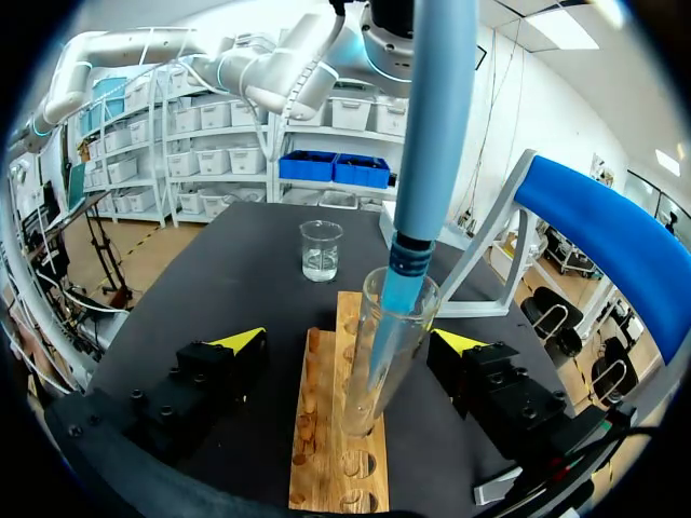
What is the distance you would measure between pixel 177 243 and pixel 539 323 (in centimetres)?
269.0

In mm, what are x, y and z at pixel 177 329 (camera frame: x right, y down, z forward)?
(-240, 107, 236)

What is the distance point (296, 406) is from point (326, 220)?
450 millimetres

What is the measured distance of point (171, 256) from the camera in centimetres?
149.4

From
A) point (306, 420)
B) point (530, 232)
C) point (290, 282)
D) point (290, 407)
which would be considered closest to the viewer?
point (306, 420)

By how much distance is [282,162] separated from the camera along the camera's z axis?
1571mm

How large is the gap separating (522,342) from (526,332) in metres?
0.032

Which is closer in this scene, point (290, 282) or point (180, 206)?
point (290, 282)

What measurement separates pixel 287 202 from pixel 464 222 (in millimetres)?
1923

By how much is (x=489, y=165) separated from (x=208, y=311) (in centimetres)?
276.5

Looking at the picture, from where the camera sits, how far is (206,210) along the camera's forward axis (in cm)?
183.4

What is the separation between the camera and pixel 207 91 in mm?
1372

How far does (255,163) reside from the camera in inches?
65.01

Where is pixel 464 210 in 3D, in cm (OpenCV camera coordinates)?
(132.9, -48.4, 238.0)

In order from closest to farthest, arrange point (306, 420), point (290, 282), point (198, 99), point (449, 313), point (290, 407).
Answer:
point (306, 420)
point (290, 407)
point (449, 313)
point (290, 282)
point (198, 99)

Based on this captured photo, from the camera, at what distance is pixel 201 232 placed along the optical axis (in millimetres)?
454

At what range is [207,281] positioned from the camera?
1.076 ft

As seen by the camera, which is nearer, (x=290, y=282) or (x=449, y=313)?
(x=449, y=313)

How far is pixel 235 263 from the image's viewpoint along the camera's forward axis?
379mm

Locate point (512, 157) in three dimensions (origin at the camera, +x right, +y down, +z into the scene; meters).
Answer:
(1.918, -1.132, 2.017)

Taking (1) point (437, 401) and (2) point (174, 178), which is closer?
(1) point (437, 401)

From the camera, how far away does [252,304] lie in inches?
12.03

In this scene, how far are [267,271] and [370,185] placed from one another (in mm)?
1434
